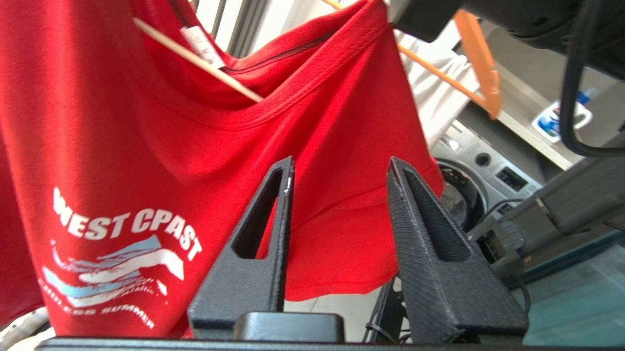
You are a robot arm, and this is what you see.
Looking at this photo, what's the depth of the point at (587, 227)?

about 358 millimetres

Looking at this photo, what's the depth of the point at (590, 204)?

about 342 millimetres

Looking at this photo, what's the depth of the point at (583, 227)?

about 356 millimetres

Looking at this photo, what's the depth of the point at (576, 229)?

about 360 millimetres

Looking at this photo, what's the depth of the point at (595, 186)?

about 338 millimetres

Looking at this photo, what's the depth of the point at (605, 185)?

about 330 millimetres

